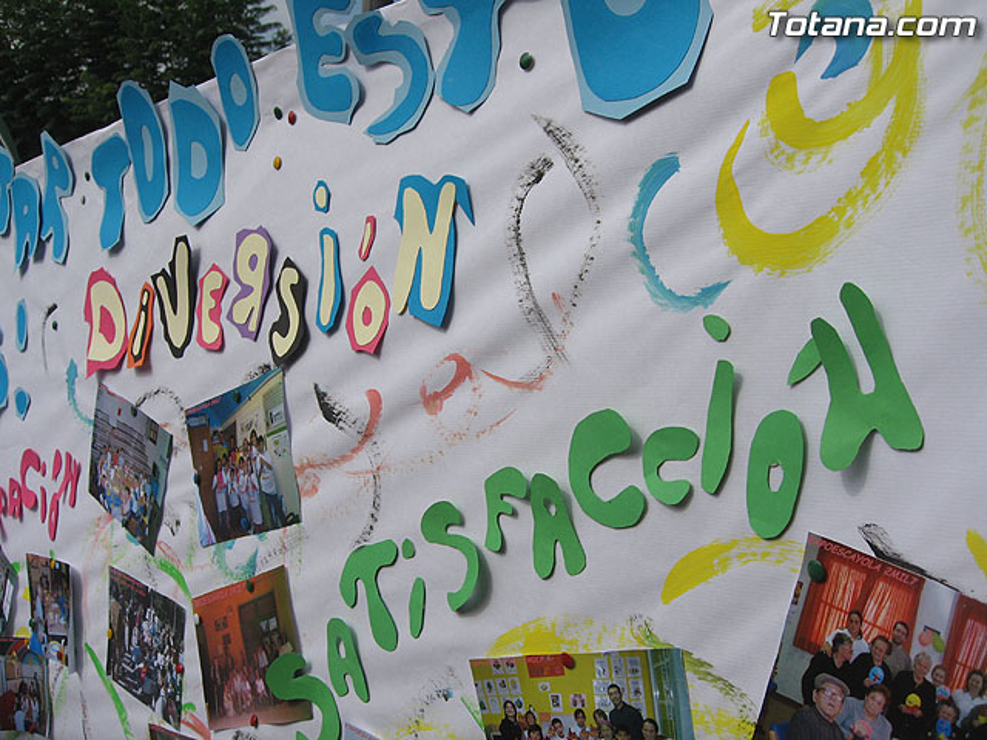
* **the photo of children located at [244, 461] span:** 0.20 metres
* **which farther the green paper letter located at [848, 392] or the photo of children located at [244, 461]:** the photo of children
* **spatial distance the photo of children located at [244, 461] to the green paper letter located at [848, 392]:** 0.95 metres
